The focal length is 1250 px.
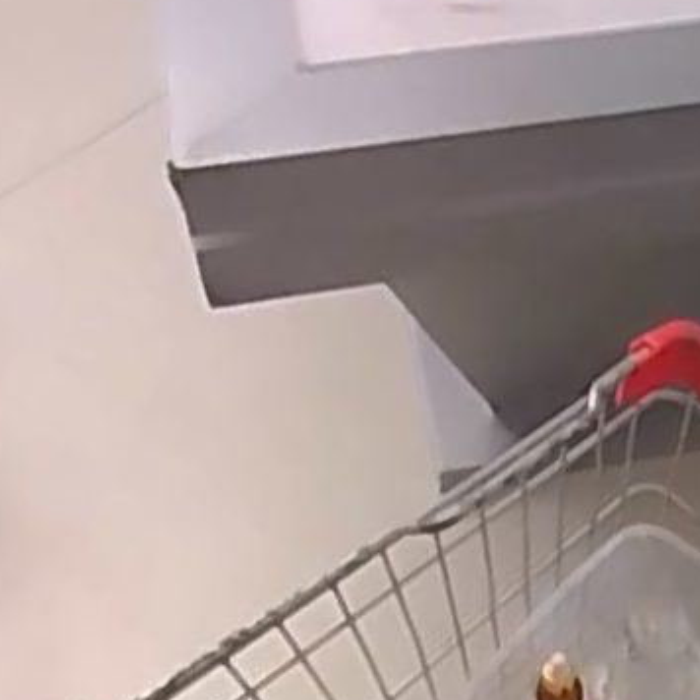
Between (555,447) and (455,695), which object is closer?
(555,447)

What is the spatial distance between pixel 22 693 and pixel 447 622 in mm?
1042

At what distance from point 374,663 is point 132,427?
44.84 inches

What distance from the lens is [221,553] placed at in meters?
1.72

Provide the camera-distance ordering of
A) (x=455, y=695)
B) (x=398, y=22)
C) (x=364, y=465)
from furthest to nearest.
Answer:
(x=364, y=465)
(x=398, y=22)
(x=455, y=695)

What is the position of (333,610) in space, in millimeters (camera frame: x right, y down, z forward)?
(-8, 132, 646)

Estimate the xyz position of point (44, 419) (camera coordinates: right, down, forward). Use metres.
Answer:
(-0.424, 0.096, 1.821)

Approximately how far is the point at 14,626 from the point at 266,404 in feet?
1.41

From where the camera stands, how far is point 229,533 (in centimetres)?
173.4

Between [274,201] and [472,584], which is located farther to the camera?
[274,201]

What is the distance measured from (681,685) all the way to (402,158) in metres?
0.43

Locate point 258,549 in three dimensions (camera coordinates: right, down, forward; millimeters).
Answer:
(-120, 267, 1720)

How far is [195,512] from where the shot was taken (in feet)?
5.78

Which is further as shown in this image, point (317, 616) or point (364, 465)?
point (364, 465)

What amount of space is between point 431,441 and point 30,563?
555mm

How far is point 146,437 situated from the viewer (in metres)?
1.80

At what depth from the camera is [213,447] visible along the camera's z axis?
1790mm

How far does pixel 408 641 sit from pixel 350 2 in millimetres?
567

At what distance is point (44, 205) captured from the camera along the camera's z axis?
1891 millimetres

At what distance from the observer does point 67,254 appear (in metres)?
1.88

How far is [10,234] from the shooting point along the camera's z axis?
1.89 meters

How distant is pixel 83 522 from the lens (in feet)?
5.79

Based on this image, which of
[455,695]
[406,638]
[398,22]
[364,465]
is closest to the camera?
[406,638]
